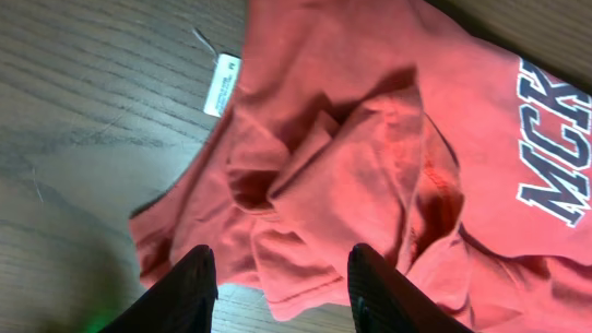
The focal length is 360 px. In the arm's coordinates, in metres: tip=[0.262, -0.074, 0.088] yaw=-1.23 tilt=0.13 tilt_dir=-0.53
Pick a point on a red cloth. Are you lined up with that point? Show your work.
Red cloth: at (400, 142)
Where the gripper would land: (262, 135)
Offset right in the picture ≈ 0.071 m
Offset up in the picture ≈ -0.003 m
Picture right, in the arm's axes = (cos(yaw), sin(yaw)) = (cos(-1.23), sin(-1.23)) = (0.334, -0.942)
Picture up, in the arm's axes = (-sin(yaw), cos(yaw)) = (0.942, 0.334)
Move = offset right × picture right + offset up × picture up = 0.071 × (0.334, -0.942) + (-0.003) × (0.942, 0.334) = (0.021, -0.068) m
Goal = tip + move = (0.262, -0.074) + (0.021, -0.068) = (0.283, -0.142) m
Length of the move = √(0.021² + (-0.068)²) = 0.071 m
Lined up (within 0.02 m)? 0.071 ≥ 0.02, so no
